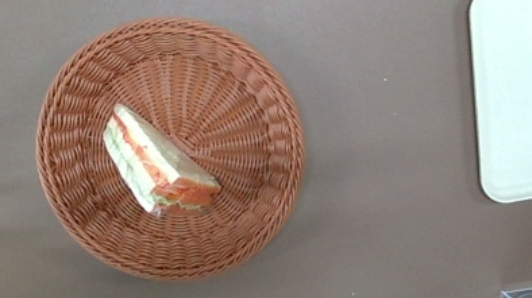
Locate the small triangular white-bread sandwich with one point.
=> x=157, y=162
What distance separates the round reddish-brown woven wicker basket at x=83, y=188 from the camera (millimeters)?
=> 611 mm
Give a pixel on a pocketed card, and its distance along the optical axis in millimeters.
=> I'd need a view that shows the pocketed card, and this one doesn't.
